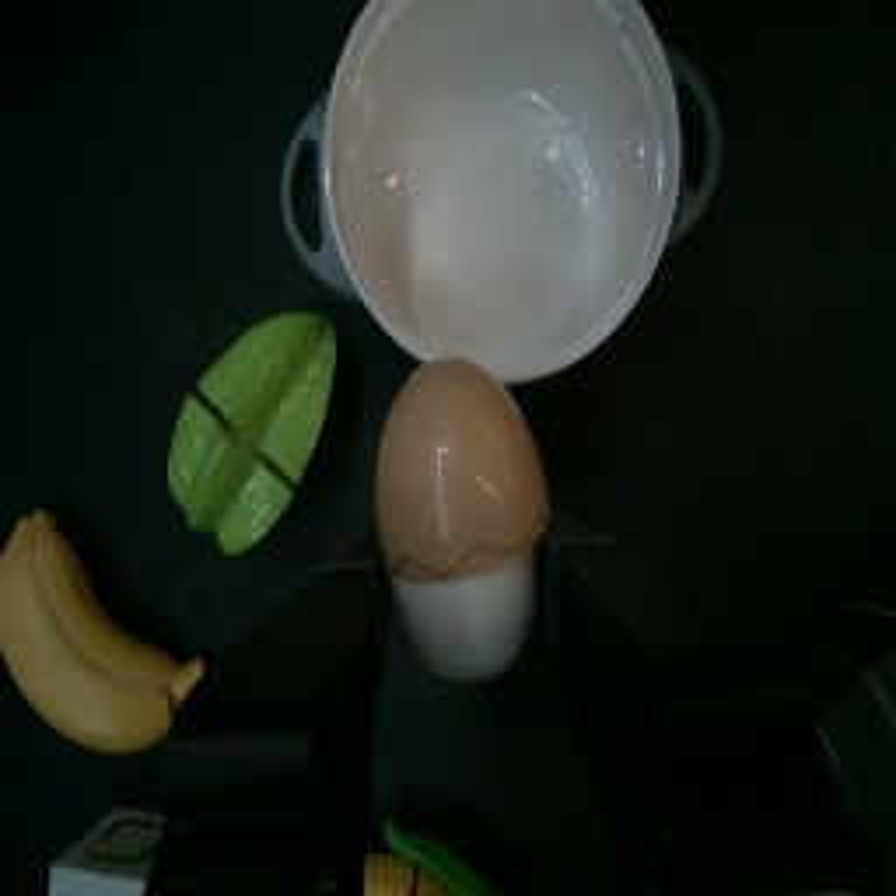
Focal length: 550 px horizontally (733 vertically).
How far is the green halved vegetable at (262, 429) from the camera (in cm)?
20.0
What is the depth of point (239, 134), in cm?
24.1
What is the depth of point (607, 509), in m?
0.228
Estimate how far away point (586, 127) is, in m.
0.218
